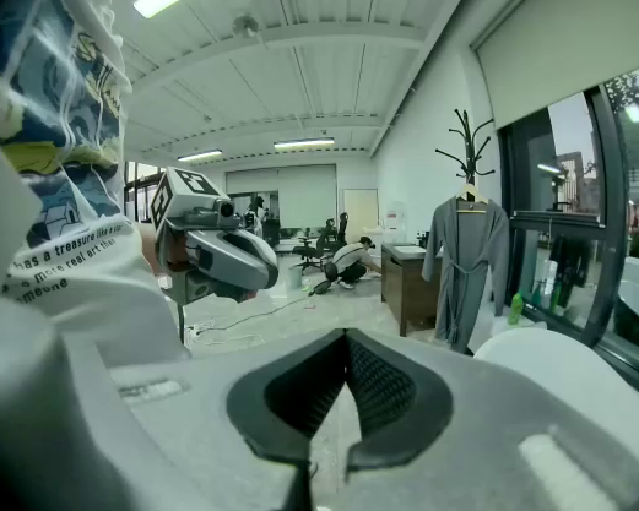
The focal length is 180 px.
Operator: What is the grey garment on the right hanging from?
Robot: A hanger on a black rack
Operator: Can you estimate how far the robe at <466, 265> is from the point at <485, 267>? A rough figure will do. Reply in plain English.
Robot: distance from the point at <485, 267> to the robe at <466, 265> is roughly 0.1 meters
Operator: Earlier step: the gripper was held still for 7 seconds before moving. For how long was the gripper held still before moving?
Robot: It was held still for 7 seconds.
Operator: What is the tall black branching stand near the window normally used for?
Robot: It is normally used for hanging coats and other clothes.
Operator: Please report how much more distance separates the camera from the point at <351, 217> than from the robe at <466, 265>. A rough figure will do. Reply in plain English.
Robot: Subtracting the depth of the robe at <466, 265> from that of the point at <351, 217> gives 3.8 meters.
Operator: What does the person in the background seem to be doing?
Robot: Crouching down near the floor
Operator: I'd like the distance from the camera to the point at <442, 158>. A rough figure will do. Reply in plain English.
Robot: The z-distance from the camera to the point at <442, 158> is 1.4 meters.
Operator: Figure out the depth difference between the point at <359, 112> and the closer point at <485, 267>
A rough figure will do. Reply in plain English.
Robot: The distance from the camera to the point at <359, 112> exceeds that to the point at <485, 267> by 1.9 meters.
